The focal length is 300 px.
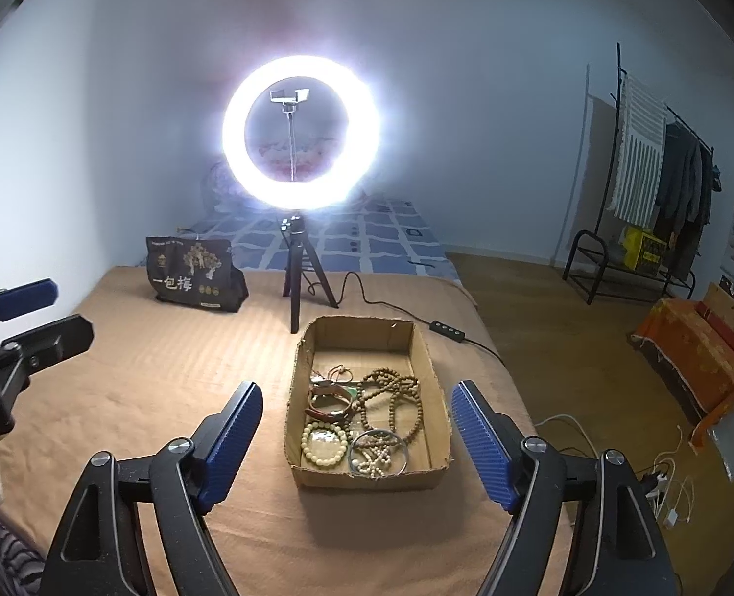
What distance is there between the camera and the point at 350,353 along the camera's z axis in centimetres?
47.9

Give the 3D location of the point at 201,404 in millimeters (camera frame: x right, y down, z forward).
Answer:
(-233, 150, 360)

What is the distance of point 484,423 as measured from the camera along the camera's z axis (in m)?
0.089

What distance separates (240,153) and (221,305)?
296mm

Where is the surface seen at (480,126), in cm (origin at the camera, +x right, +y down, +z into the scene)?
(67.0, -100.5, 147.8)

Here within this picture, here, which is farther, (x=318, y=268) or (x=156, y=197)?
(x=156, y=197)

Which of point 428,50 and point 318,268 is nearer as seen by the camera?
point 318,268

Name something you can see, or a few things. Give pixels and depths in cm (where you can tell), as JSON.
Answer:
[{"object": "cream bead bracelet", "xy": [325, 445]}, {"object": "small tripod", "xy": [295, 276], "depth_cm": 52.6}, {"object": "long brown bead necklace", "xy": [393, 395]}, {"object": "black snack bag", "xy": [192, 275], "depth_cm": 54.2}, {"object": "clothes rack", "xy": [657, 185]}, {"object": "silver bangle", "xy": [378, 452]}]

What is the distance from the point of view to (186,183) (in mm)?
1002

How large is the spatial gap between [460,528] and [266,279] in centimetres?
63.8

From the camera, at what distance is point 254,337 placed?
0.502 meters

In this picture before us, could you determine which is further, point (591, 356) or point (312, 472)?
point (591, 356)

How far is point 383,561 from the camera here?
21.3 cm

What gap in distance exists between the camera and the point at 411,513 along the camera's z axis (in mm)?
263

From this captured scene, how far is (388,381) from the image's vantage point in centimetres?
42.4

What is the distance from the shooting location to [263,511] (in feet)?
0.816

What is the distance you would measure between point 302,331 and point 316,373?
0.432 ft

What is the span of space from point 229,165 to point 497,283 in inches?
58.61
